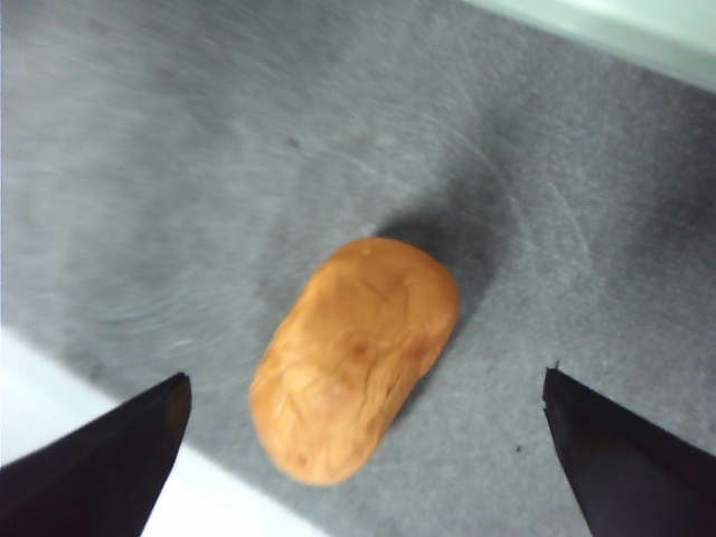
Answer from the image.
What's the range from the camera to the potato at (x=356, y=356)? about 15.2 centimeters
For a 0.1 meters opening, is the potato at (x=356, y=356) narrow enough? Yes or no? yes
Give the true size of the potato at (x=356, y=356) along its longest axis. about 8.7 centimeters
